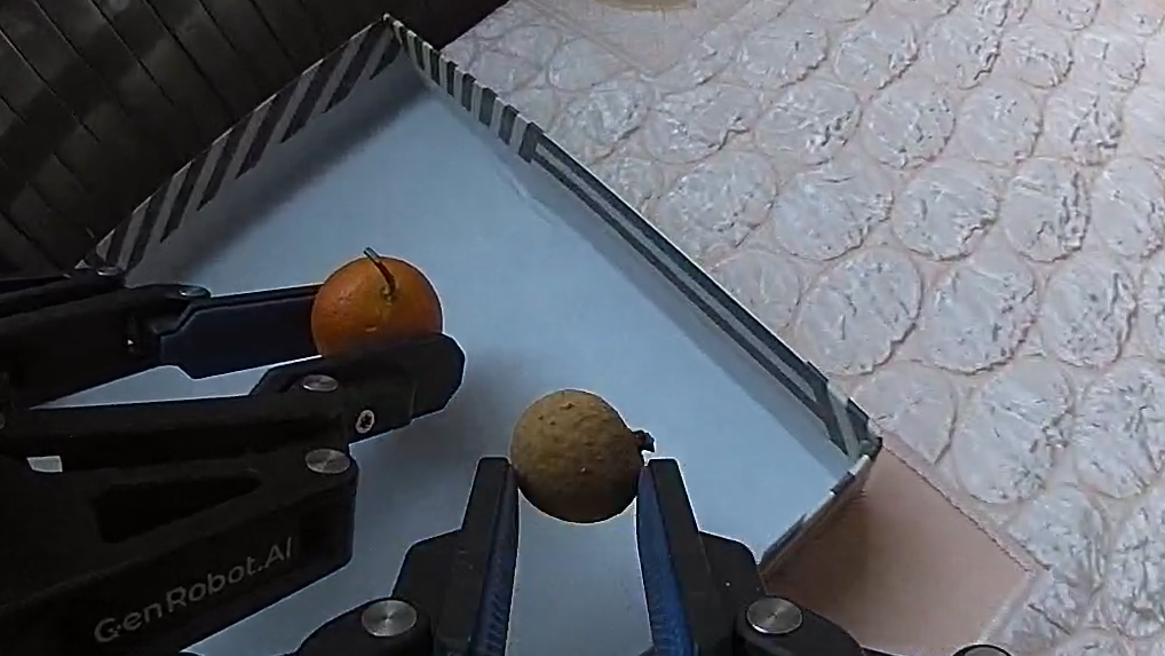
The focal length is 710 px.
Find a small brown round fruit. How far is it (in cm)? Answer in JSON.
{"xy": [575, 457], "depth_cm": 11.9}
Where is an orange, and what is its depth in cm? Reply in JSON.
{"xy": [377, 303], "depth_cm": 16.2}
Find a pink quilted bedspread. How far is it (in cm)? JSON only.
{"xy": [956, 131], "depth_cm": 20.4}
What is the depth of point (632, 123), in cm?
23.6
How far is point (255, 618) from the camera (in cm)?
17.5
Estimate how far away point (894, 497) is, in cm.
15.3
